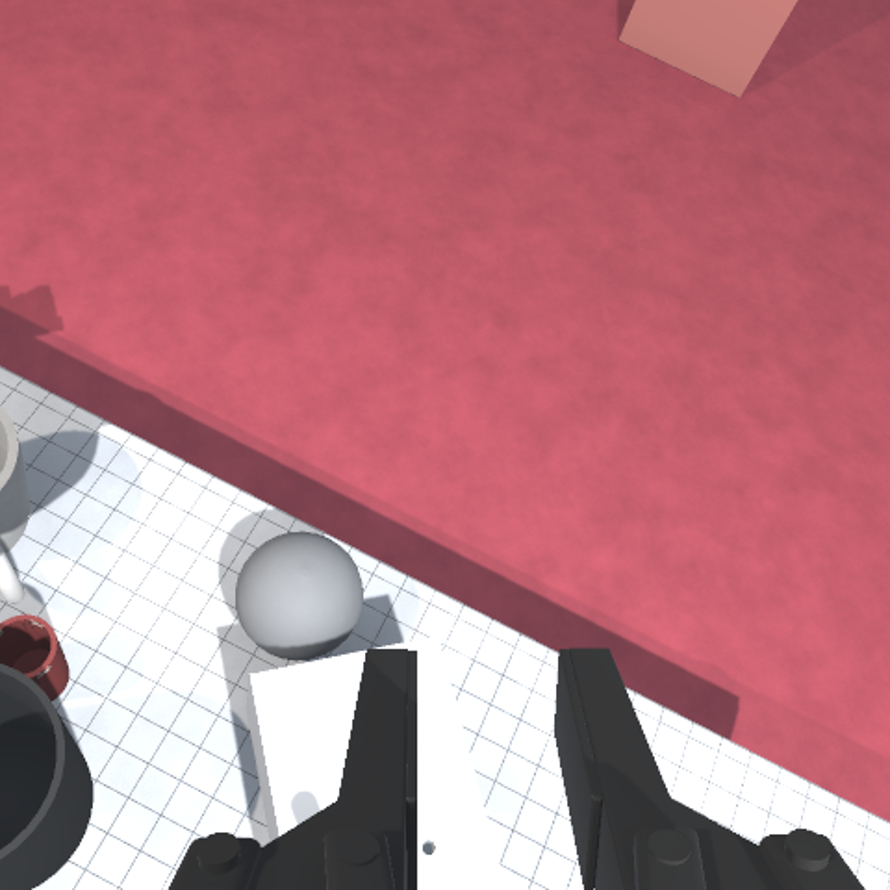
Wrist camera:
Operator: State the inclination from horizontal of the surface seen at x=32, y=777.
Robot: 0 deg.
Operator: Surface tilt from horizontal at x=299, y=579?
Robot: 7 deg.
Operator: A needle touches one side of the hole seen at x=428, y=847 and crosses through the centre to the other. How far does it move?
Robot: 0.6 centimeters.
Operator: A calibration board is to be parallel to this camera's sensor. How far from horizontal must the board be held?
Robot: 30 deg.
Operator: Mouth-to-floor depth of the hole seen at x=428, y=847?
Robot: 0.9 centimeters.
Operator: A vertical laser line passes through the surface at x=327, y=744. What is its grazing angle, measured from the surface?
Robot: 90 deg.
